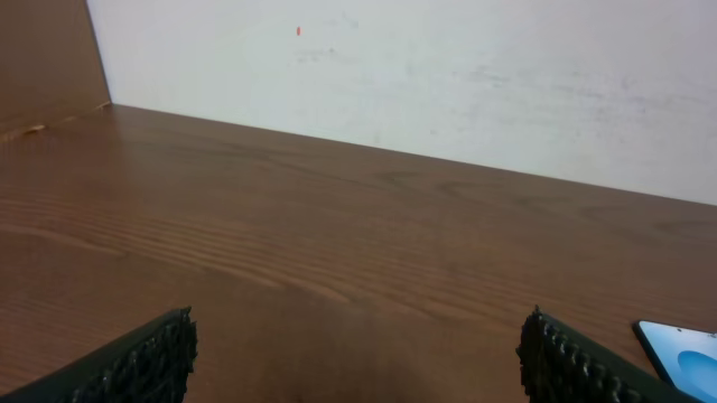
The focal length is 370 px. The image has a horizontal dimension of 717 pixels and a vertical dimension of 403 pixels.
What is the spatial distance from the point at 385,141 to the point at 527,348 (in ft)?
1.77

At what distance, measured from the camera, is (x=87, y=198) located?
411 mm

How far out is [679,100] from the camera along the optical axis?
20.38 inches

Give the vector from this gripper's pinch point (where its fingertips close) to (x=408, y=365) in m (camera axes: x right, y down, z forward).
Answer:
(0.037, 0.091, 0.180)

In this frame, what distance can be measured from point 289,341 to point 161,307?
4.37 inches

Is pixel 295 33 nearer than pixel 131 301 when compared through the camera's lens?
No

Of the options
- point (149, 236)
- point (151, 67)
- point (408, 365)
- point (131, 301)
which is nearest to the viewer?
point (408, 365)

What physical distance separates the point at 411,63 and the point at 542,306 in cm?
38.1

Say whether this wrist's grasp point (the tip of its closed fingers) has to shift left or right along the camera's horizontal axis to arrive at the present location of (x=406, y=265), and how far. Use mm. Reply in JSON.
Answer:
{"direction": "right", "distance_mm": 47}

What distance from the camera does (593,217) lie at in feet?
1.64

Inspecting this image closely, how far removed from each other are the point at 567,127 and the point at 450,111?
180mm

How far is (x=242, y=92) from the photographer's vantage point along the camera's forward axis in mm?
611

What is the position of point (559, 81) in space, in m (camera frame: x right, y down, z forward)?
(0.290, -0.177, 0.528)

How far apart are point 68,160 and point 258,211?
282mm

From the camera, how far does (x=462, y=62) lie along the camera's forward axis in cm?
53.5

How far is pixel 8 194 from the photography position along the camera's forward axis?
1.314ft

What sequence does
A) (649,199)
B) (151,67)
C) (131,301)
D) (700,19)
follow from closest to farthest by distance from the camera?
1. (131,301)
2. (700,19)
3. (649,199)
4. (151,67)

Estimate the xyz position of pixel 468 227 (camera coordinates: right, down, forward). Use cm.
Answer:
(13.2, 3.2, 44.7)

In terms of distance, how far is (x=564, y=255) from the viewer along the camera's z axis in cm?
41.9

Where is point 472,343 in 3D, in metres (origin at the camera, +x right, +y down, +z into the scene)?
(0.091, 0.117, 0.299)

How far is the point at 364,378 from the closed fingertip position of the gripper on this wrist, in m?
0.19

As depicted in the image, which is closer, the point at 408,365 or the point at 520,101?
the point at 408,365

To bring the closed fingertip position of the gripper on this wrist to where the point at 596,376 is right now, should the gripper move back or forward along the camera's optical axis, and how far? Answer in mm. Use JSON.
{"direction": "back", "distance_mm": 29}

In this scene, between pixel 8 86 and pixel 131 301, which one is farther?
pixel 8 86

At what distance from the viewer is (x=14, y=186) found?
0.42 meters

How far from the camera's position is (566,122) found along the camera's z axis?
21.88 inches

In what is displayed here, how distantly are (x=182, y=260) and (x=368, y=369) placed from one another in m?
0.20
